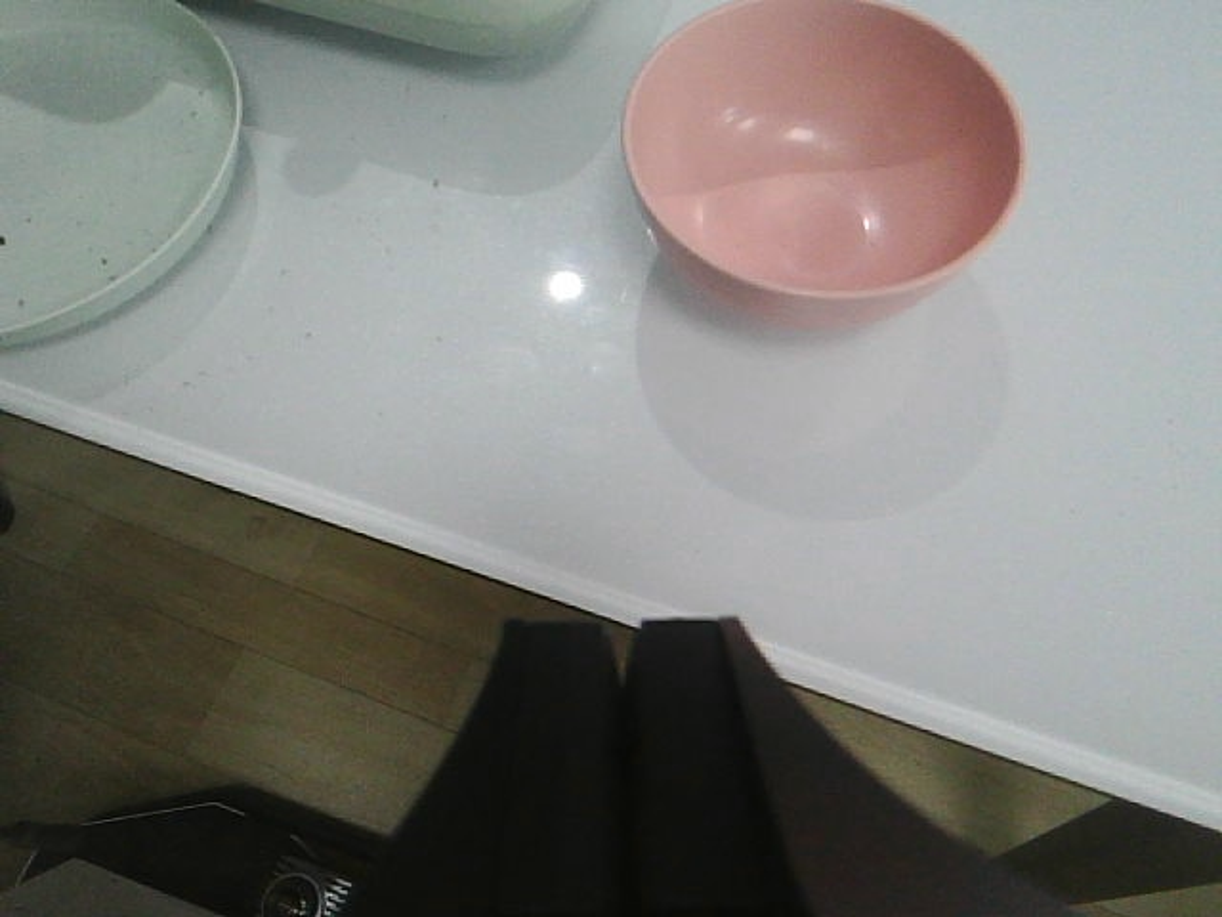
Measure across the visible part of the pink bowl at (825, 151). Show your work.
True size: about 12.8 cm
Edges: (627, 162), (1020, 162)
Size in pixels = 1020 - 627 = 393 px
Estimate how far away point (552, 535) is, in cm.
31.9
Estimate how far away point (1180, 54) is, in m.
0.412
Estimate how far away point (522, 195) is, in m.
0.381
